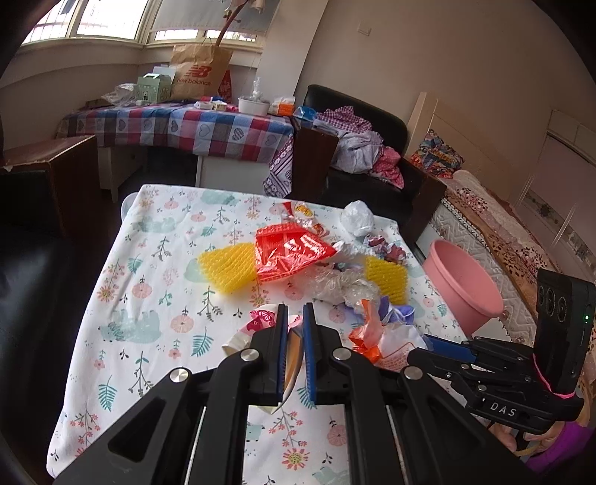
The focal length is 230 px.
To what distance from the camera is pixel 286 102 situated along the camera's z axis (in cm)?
115.4

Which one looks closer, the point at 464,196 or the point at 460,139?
the point at 464,196

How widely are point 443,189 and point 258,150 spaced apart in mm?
1038

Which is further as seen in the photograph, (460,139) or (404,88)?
(460,139)

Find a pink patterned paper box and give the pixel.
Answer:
[261, 321]

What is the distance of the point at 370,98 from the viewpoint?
4.463ft

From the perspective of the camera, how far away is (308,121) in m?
1.09

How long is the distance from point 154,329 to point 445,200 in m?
1.45

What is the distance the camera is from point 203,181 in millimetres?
1047

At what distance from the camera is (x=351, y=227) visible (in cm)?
39.9

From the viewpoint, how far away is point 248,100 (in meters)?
0.94

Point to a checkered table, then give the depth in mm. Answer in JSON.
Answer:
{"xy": [179, 127], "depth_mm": 793}

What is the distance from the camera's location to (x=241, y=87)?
1289mm

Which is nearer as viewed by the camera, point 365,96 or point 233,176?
point 233,176

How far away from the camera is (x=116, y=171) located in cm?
90.2

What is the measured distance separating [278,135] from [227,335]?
0.92m

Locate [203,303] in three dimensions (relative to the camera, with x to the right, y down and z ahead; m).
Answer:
(-0.096, 0.052, 0.222)

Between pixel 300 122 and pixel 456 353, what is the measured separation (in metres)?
1.12

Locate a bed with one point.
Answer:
[503, 231]

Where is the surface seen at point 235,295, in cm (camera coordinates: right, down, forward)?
(-6.7, 4.6, 24.4)
